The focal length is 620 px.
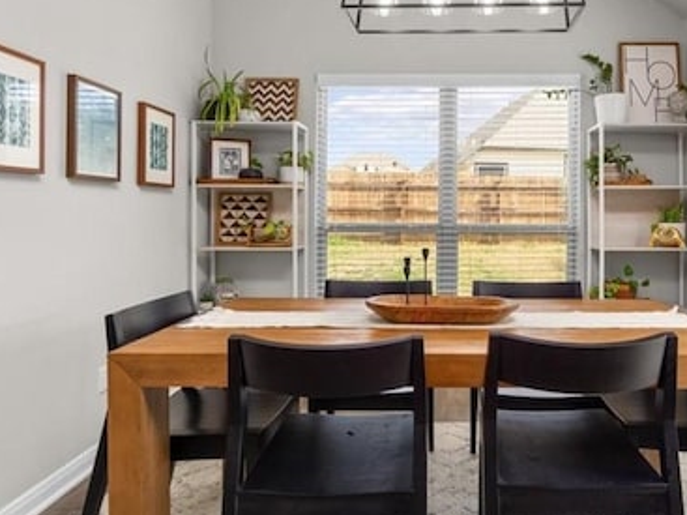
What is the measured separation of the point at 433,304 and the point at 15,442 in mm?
1491

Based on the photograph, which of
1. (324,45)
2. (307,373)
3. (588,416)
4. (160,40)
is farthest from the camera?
(324,45)

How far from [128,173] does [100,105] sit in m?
0.38

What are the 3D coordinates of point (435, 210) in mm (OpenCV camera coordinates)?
(602, -305, 3955)

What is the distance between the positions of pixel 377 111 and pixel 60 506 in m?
2.60

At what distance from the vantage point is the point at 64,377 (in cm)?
260

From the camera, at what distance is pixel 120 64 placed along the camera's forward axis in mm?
2896

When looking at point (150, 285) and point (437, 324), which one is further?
point (150, 285)

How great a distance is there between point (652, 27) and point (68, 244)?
11.2 ft

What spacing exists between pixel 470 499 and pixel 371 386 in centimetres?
114

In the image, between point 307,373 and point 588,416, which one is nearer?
point 307,373

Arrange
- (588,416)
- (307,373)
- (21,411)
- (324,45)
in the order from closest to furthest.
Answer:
(307,373), (588,416), (21,411), (324,45)

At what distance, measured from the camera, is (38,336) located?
243 centimetres

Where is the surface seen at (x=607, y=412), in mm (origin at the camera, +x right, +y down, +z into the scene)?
(823, 484, 1870)

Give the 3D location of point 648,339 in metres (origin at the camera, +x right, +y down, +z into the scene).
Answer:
(0.69, 0.19, 1.34)

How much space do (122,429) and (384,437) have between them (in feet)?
2.17

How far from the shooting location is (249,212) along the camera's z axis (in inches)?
154

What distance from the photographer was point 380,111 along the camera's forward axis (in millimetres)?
3913

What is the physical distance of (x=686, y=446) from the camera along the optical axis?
1701 millimetres

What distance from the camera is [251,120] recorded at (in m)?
3.65

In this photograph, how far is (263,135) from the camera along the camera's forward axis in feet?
12.9

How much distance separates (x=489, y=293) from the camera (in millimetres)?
2576

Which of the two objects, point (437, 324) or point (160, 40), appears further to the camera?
point (160, 40)
